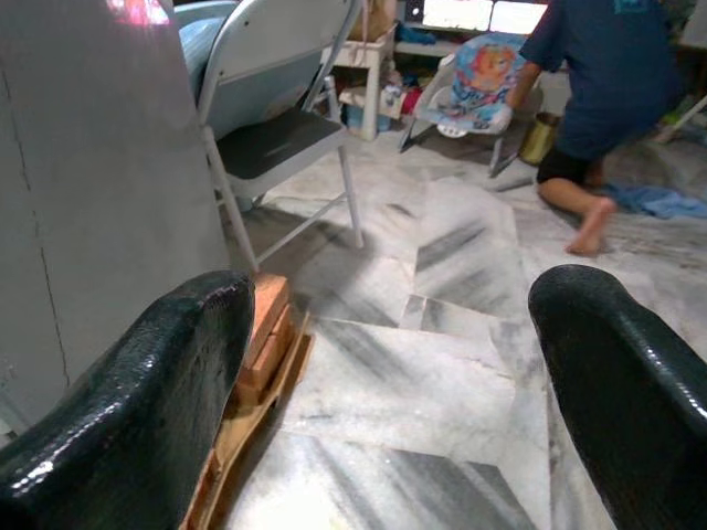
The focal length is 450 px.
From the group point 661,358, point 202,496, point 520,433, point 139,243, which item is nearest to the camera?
point 661,358

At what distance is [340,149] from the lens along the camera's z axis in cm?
120.6

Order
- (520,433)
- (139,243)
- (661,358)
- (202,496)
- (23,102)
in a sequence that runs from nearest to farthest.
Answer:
1. (661,358)
2. (23,102)
3. (139,243)
4. (202,496)
5. (520,433)

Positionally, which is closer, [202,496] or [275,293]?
[202,496]

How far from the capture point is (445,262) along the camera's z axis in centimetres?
134.8

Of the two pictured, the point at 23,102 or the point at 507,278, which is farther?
the point at 507,278

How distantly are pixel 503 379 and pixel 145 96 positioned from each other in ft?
2.963

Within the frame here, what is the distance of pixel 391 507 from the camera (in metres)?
0.811

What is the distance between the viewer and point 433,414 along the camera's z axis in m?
0.950

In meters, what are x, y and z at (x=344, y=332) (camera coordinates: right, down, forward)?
(-0.023, 0.181, 1.115)

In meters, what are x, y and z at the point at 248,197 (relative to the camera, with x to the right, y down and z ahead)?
(-0.218, -0.130, 0.925)

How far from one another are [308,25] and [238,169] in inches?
12.61

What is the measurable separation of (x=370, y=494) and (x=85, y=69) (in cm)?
79.1

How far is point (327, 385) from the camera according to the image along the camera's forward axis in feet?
3.266

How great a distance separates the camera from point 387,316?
1164mm

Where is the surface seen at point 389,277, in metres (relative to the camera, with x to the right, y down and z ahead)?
(0.103, 0.051, 1.283)

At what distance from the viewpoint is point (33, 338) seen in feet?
1.359

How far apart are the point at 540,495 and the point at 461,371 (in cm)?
29.0

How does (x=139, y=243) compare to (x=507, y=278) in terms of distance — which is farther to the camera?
(x=507, y=278)

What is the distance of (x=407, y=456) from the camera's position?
0.881 m

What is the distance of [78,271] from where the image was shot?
0.461 m

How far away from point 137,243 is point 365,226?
971 mm

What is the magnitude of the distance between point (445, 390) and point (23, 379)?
2.618 feet
